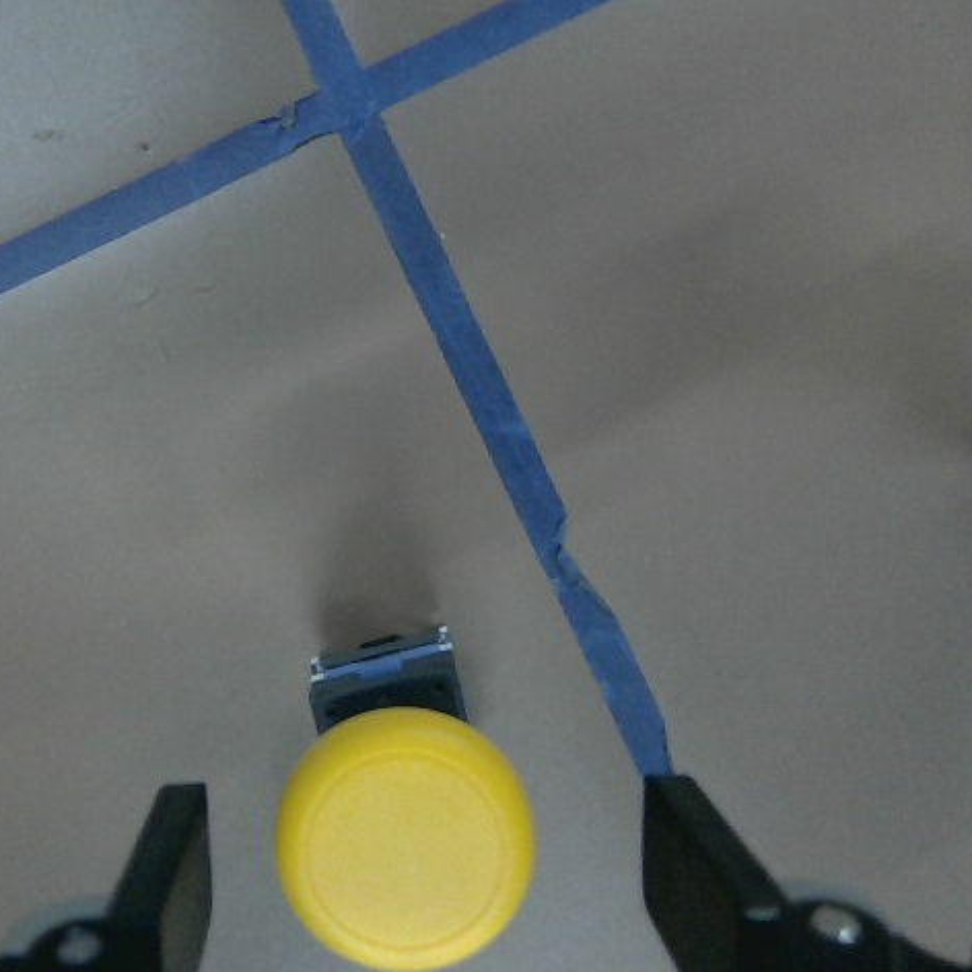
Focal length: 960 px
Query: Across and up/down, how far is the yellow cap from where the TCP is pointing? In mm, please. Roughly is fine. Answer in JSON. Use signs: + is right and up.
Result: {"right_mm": -3, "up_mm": -2}
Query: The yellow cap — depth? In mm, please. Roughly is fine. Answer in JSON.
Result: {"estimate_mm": 159}
